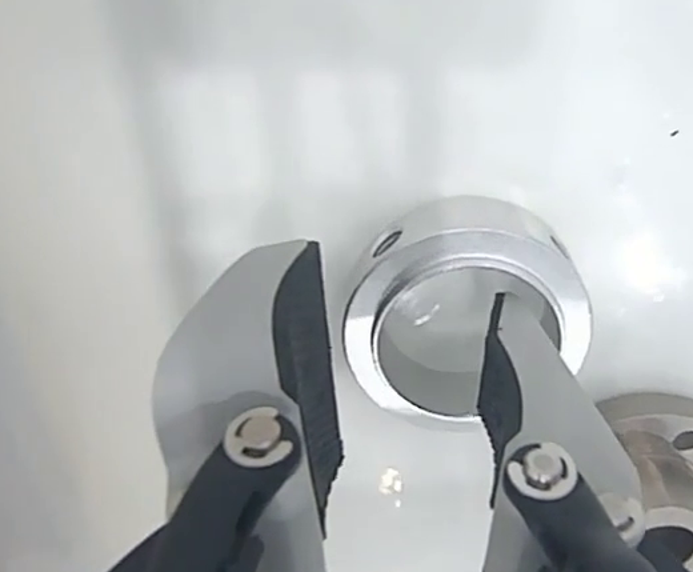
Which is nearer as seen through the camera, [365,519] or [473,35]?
[473,35]

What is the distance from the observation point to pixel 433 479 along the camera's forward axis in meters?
0.164

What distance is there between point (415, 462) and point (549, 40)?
0.339ft

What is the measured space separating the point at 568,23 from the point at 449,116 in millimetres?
26

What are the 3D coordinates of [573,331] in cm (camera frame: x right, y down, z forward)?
(4.6, 0.9, 12.6)

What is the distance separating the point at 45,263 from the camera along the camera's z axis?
13.8 centimetres

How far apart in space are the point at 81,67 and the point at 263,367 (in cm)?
6.6

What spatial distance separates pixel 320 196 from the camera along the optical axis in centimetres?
12.7

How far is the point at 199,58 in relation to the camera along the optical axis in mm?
116

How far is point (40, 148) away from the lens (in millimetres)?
126

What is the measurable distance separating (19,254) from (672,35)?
13.4cm

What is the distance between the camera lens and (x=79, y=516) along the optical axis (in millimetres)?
176

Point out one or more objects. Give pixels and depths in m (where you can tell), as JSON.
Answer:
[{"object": "silver ring", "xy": [423, 274]}, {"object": "flanged metal hub", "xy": [685, 456], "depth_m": 0.140}]

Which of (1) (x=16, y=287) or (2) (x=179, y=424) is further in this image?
(1) (x=16, y=287)

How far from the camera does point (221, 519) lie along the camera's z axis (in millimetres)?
76

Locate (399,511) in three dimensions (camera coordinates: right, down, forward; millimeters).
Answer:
(14, 61, 171)

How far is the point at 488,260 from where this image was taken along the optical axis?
120 mm

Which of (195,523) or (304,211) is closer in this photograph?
(195,523)
